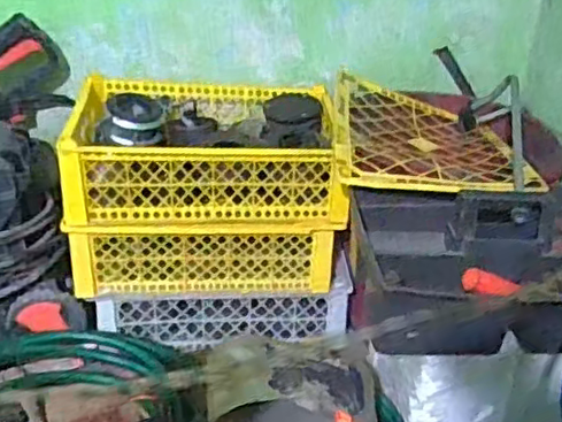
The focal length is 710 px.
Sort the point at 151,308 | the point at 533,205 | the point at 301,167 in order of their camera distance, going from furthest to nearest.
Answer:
1. the point at 151,308
2. the point at 301,167
3. the point at 533,205

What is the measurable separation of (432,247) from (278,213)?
28.6 centimetres

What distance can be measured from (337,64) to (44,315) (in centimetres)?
65.1

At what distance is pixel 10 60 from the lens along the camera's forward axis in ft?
4.03

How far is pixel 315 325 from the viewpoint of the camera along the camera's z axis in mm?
1244

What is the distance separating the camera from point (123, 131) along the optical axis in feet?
3.94

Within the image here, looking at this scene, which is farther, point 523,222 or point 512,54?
point 512,54

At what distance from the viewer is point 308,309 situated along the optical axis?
1.23 m

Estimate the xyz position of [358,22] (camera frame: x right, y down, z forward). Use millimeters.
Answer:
(138, -334, 1256)

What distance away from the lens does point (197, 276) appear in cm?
117.9

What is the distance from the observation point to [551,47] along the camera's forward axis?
1.20 m

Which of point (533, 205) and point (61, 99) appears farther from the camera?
point (61, 99)

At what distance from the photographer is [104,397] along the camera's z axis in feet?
3.67

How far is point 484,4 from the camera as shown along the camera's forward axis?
123.3 cm

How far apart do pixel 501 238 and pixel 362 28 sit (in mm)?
530

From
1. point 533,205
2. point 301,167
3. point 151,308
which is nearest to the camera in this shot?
point 533,205

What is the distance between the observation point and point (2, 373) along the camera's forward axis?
3.685 ft

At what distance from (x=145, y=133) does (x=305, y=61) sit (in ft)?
1.03

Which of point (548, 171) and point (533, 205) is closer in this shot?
point (533, 205)

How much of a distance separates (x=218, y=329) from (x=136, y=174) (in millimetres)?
322

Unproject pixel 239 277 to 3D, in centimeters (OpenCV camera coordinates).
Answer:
(-6.5, 10.9, 118.5)

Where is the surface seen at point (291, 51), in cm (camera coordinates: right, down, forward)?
(2.2, -28.8, 129.6)

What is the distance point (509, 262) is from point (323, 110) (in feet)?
1.50
